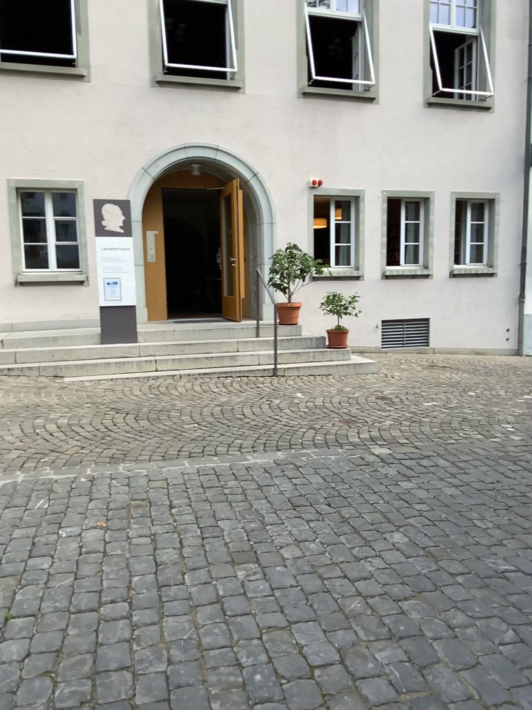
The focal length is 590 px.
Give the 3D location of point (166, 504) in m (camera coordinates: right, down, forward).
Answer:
(-0.62, 0.94, 3.63)

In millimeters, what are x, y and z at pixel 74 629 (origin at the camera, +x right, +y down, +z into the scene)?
(-754, 1084, 2303)

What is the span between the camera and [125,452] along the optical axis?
15.5 ft

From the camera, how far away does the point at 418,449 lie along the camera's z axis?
16.4 feet

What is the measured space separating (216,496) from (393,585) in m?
1.46

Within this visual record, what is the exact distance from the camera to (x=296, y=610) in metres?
2.45

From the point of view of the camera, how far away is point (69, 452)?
15.3 ft

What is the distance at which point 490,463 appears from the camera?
4.63 meters

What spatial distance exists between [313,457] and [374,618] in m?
2.35

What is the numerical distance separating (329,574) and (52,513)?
5.63 feet

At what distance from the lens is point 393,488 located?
4027 millimetres

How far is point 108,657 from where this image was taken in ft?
7.01

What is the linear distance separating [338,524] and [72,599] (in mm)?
1511

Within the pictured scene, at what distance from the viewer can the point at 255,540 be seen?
3.13 m

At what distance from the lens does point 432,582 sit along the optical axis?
8.85 ft

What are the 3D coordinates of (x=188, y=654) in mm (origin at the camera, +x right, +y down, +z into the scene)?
(-288, 1104, 2152)

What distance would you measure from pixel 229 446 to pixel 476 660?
3.05 m
